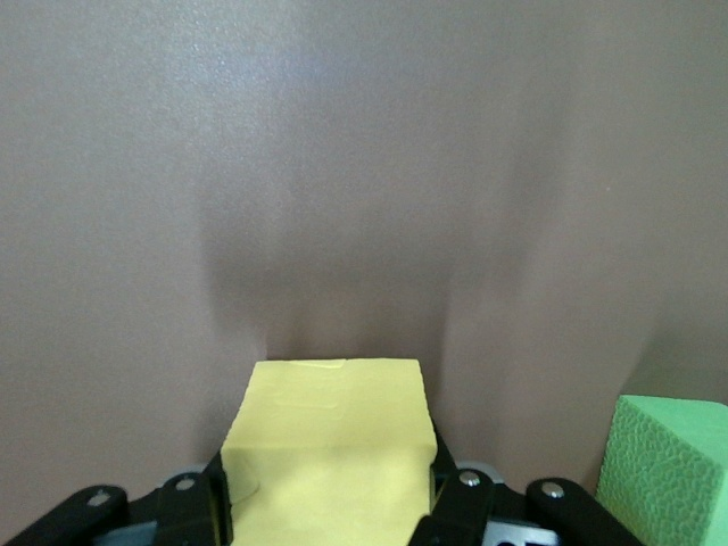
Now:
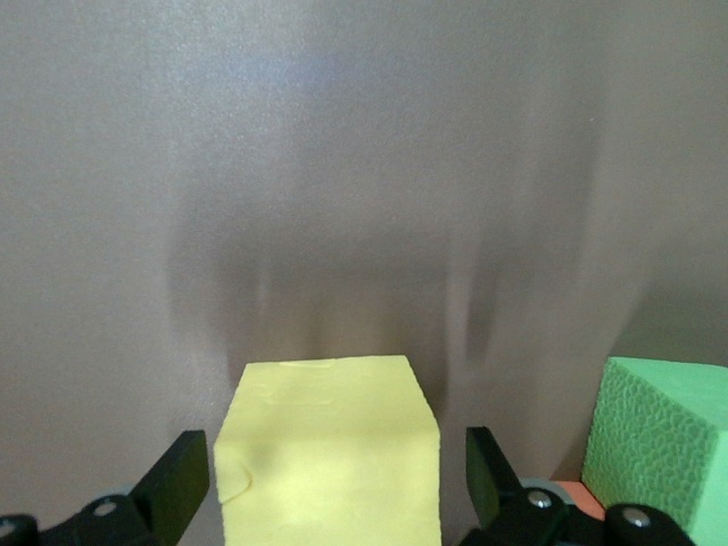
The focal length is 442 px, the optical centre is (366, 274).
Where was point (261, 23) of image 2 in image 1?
[326, 105]
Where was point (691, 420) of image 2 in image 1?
[698, 458]
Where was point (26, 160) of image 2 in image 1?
[112, 223]
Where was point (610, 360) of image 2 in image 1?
[621, 397]
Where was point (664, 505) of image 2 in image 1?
[676, 531]
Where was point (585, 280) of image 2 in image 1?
[600, 327]
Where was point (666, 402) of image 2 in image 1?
[675, 440]
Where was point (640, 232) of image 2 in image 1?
[649, 286]
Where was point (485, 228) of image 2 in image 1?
[515, 282]
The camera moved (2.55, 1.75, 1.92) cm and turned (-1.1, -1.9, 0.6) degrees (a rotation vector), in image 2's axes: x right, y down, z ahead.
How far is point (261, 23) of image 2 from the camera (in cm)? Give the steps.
Same point in image 1: (326, 105)
Lens distortion: small
With the camera's turn undone = (326, 105) rotated by (1.1, 1.9, -0.6) degrees = (339, 96)
Shift in x = 339 - 261 = 78 px
Pixels from centre = 339 - 366 = -27 px
Depth = (focal length · move right - pixels from centre · move ahead) / shift = (442 · 2.55 - (-27) · 1.92) / 78 = (1127.1 - (-51.84)) / 78 = 1178.94 / 78 = 15.1 cm
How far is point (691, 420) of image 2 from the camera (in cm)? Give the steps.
Same point in image 1: (698, 458)
Lens distortion: small
With the camera's turn undone = (698, 458) rotated by (1.1, 1.9, -0.6) degrees = (721, 449)
Shift in x = 721 - 691 = 30 px
Pixels from centre = 721 - 366 = 355 px
Depth = (focal length · move right - pixels from centre · move ahead) / shift = (442 · 2.55 - 355 · 1.92) / 30 = (1127.1 - 681.6) / 30 = 445.5 / 30 = 14.8 cm
